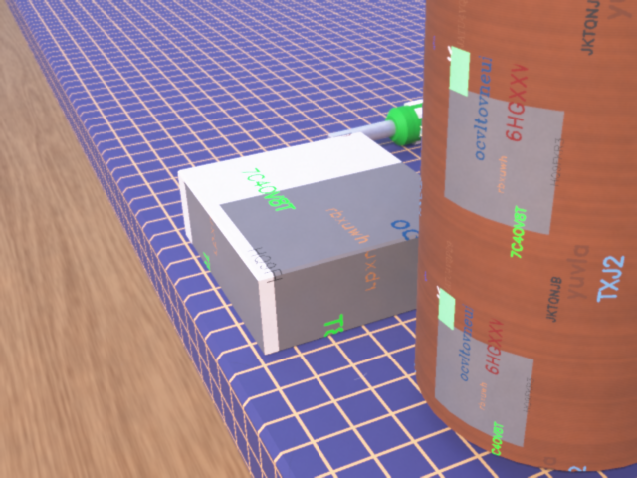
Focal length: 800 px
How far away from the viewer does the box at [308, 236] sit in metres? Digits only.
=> 0.242
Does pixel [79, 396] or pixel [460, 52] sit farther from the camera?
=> pixel [79, 396]
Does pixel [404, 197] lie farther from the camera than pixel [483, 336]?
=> yep
